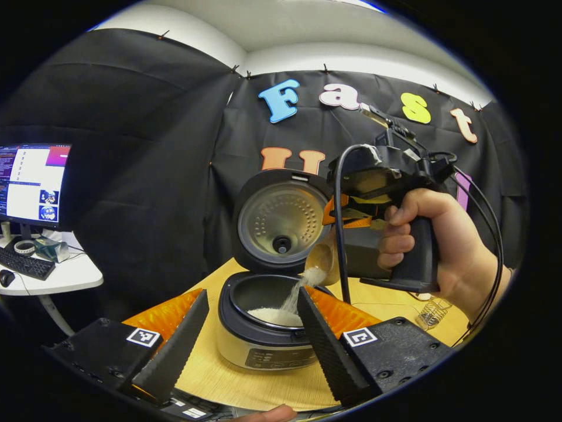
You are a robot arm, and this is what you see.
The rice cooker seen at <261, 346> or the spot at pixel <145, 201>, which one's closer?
The rice cooker seen at <261, 346> is the nearer one.
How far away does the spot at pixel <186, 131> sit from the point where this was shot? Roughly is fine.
79 centimetres, roughly.
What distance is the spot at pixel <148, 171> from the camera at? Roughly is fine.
About 67 centimetres from the camera.
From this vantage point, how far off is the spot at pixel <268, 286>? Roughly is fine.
About 35 centimetres.
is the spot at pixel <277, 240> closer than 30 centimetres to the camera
Nope.
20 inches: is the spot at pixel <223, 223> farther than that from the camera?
Yep.
